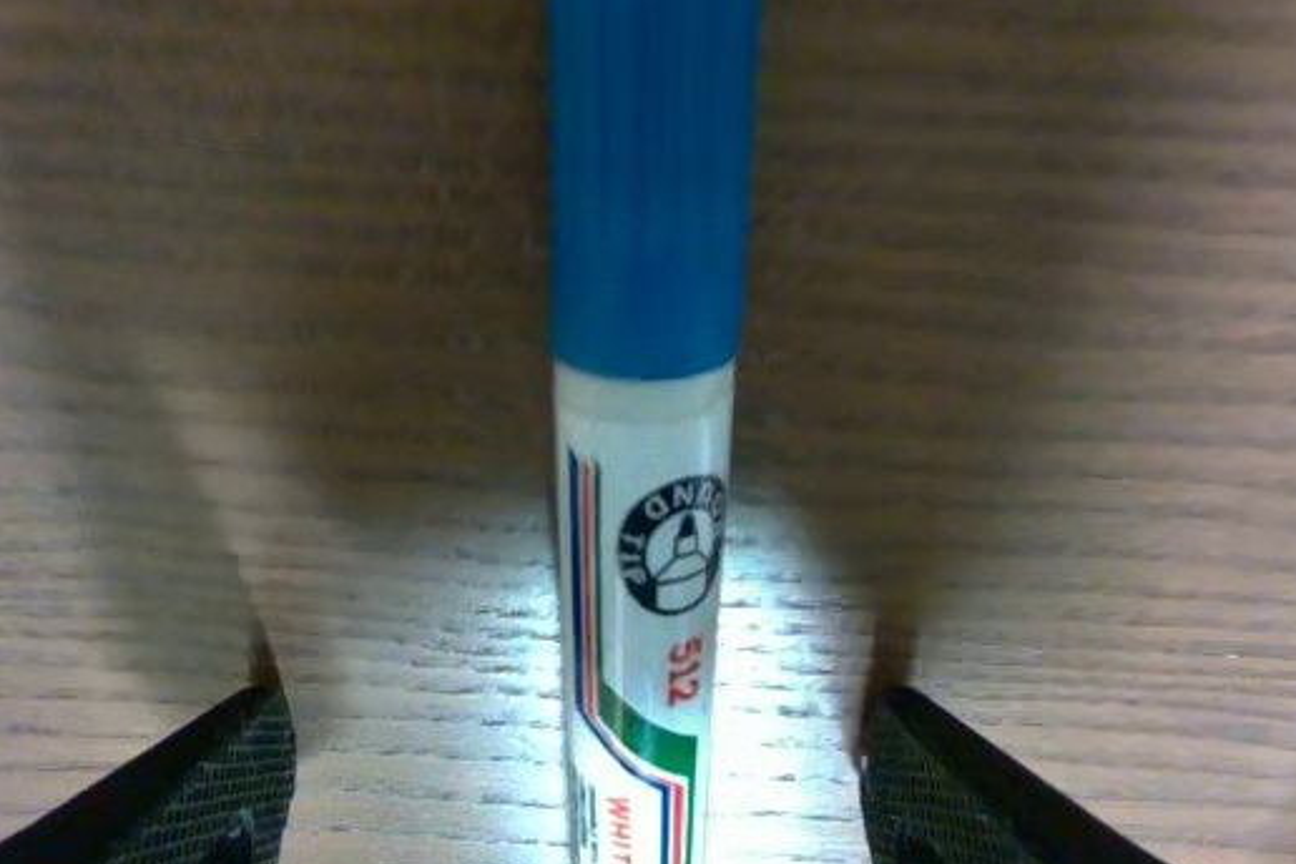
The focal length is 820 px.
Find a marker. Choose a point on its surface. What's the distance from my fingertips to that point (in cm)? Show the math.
Where the fingertips would meet: at (558, 733), depth ≈ 9.5 cm
Marker: at (651, 51), depth ≈ 5.6 cm
Ahead = object depth - fingertip depth = 5.6 - 9.5 = -3.9 cm
Right of the fingertips ≈ 0.7 cm
Down from the fingertips ≈ -6.1 cm
Straight-line distance = √(ahead² + right² + down²) = √((-3.9)² + 0.7² + (-6.1)²) = 7.3 cm
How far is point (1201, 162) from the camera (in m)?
0.067
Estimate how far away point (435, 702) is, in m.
0.094
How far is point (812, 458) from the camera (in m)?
0.080
